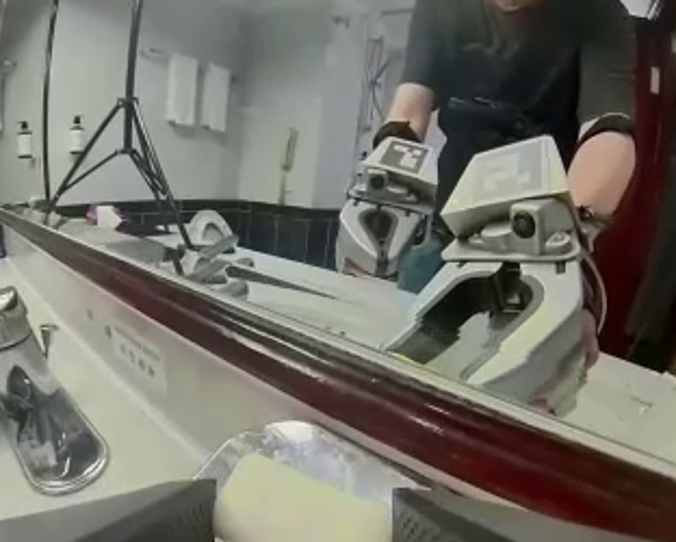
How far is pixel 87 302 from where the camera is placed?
0.293 metres

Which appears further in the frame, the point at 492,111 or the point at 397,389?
the point at 492,111

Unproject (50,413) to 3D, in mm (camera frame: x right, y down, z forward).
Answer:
(-258, 120, 210)

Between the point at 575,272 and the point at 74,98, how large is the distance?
1.732m

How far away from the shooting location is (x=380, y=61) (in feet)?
6.603

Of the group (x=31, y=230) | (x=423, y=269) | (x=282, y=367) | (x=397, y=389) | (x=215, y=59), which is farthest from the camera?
(x=215, y=59)

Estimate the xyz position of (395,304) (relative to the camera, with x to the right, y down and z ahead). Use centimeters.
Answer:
(11.5, 6.6, 64.7)

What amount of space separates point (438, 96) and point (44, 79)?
1.485 m

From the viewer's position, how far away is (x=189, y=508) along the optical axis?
0.077 meters

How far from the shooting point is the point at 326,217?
201.2 centimetres

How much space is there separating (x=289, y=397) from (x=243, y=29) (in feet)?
7.486

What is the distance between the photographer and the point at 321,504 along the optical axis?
93 millimetres

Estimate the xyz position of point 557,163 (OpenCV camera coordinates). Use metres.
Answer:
(0.151, -0.077, 0.205)

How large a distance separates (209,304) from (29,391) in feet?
0.711

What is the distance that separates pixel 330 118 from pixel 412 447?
1949mm

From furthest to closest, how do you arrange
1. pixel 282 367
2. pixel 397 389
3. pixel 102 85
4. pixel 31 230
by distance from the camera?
pixel 102 85 → pixel 31 230 → pixel 282 367 → pixel 397 389

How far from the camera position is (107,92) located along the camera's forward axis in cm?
120.7

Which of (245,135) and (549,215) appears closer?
(549,215)

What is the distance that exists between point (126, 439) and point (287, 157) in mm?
1828

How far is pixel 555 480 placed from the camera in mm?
94

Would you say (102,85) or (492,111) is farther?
(102,85)

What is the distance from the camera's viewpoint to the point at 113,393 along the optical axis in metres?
0.260

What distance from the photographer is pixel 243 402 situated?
174 mm
